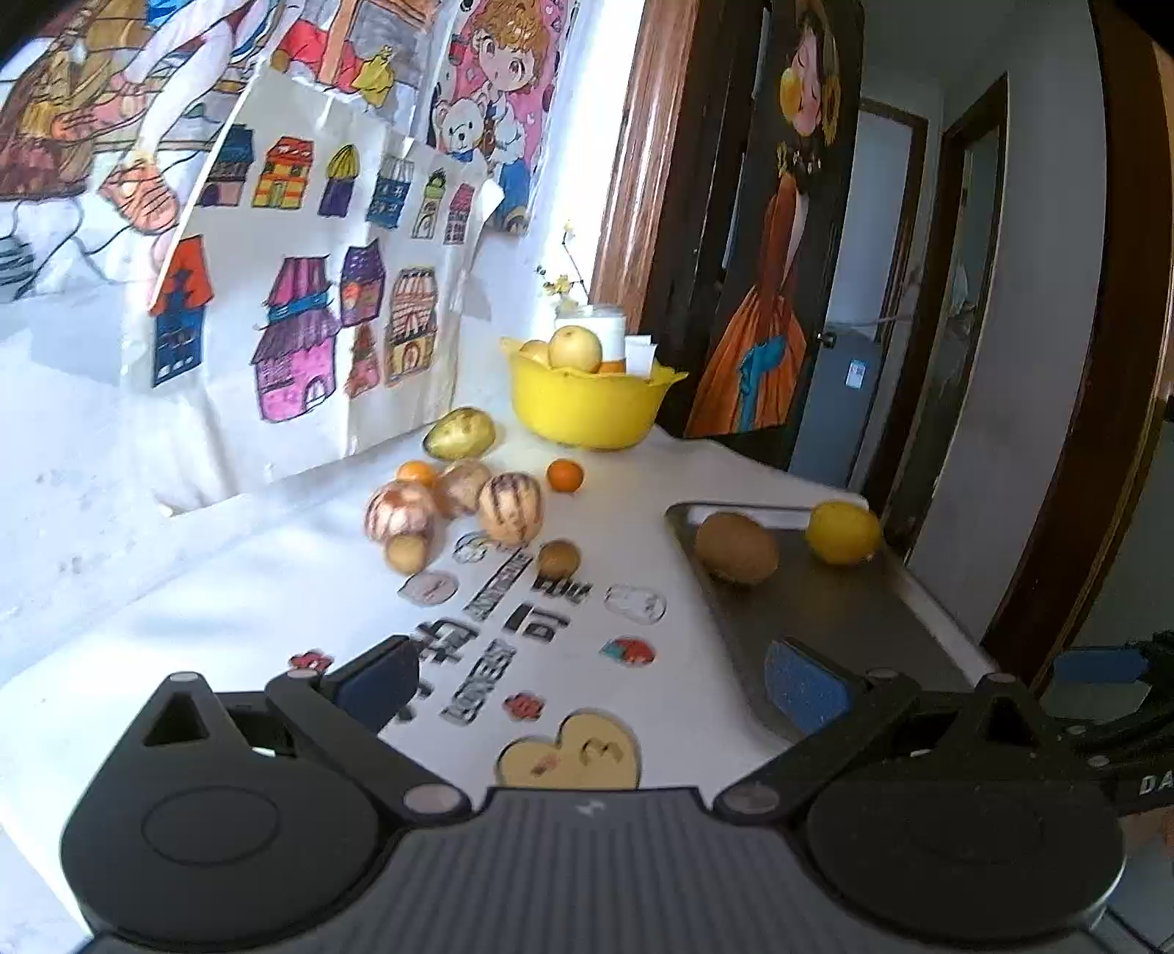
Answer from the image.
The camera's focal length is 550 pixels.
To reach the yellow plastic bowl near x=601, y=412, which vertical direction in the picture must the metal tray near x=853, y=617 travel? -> up
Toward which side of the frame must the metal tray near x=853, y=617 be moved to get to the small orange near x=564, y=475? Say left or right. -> left
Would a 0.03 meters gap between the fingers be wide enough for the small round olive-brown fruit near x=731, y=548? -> no
